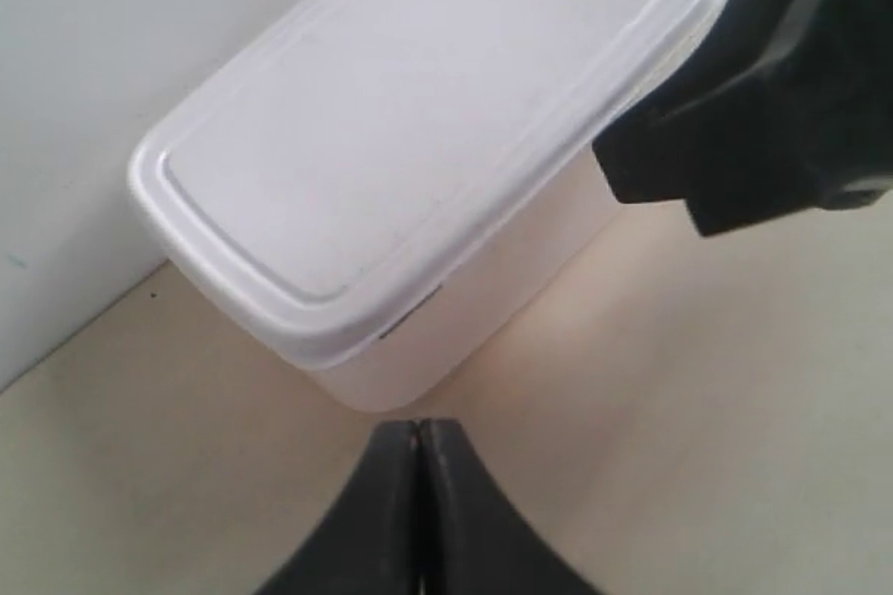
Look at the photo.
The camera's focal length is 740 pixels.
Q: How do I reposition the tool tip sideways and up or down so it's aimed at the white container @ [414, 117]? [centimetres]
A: left: 0.1 cm and up: 3.8 cm
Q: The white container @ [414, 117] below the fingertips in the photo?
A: no
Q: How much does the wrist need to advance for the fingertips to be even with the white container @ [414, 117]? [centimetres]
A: 13.0 cm
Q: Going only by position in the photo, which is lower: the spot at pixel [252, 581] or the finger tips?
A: the spot at pixel [252, 581]
